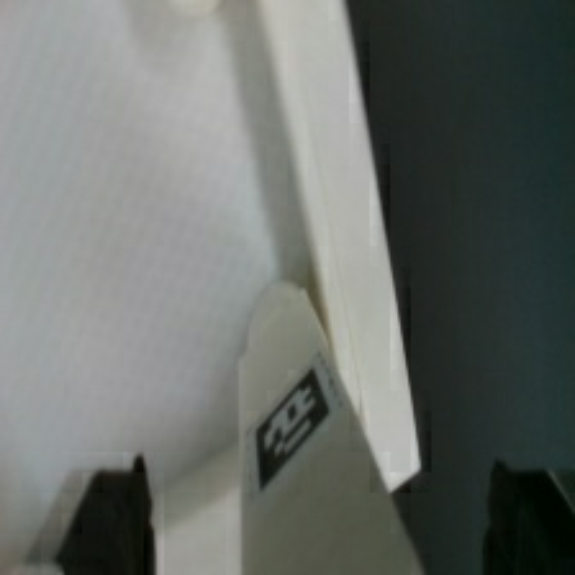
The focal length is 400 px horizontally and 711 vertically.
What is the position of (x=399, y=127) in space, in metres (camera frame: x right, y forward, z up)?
(0.050, 0.188, 0.041)

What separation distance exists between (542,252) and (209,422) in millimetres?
173

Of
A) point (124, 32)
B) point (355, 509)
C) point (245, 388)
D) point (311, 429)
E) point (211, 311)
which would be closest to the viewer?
point (355, 509)

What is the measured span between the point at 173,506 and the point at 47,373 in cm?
6.3

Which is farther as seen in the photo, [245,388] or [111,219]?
[111,219]

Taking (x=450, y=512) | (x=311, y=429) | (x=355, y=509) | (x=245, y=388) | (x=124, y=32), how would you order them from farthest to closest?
(x=450, y=512) > (x=124, y=32) > (x=245, y=388) > (x=311, y=429) > (x=355, y=509)

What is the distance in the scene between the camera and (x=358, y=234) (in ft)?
0.533

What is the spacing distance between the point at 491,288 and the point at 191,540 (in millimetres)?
159

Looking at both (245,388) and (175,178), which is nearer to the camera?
(245,388)

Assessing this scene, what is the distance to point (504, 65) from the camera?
0.191 m

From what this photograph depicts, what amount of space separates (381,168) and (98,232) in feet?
0.412

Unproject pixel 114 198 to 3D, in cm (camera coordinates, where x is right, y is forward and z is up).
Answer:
(-7.5, 17.1, 2.0)

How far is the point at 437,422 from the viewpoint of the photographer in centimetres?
21.1

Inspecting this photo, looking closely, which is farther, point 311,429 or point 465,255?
point 465,255

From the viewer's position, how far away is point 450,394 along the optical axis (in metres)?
0.210

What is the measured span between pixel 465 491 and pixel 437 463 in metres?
0.020

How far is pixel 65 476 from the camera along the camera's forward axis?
183 mm

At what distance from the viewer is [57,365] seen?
0.580 feet

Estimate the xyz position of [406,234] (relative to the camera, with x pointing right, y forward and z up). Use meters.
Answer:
(0.055, 0.195, 0.013)

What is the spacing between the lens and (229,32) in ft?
0.554

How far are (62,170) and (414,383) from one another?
17.0cm

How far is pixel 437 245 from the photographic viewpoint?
0.198 meters

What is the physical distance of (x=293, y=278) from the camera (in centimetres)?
18.7
